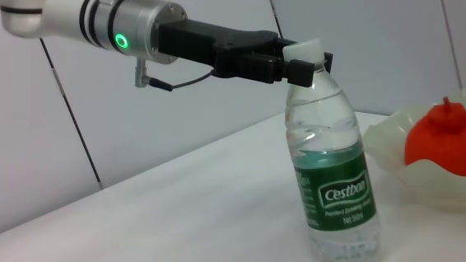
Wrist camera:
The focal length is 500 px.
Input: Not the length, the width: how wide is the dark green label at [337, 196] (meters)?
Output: Roughly 0.056 m
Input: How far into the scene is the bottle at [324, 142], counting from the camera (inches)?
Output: Roughly 15.1 in
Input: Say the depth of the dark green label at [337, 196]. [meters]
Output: Roughly 0.391 m
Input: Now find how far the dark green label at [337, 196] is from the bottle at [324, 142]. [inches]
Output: Roughly 1.7 in
